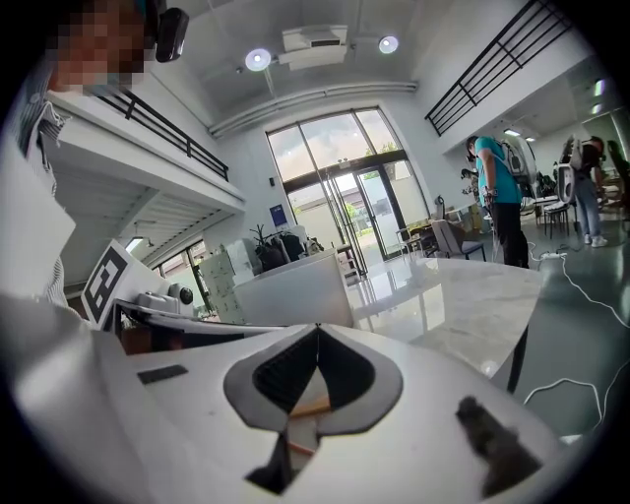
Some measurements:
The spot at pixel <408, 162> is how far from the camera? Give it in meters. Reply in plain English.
The camera is 3.40 m from the spot at pixel <408, 162>.
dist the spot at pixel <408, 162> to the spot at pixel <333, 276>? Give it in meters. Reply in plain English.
Straight line: 4.64 m.
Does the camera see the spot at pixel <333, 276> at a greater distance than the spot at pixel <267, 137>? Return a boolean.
False
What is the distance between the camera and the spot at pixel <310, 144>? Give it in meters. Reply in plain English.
The depth is 3.44 m.
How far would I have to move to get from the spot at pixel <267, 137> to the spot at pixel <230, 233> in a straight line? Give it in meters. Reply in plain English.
The distance is about 2.79 m.
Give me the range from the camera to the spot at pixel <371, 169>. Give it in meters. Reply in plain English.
About 3.42 m from the camera.
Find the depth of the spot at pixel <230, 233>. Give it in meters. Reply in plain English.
It's 3.24 m away.
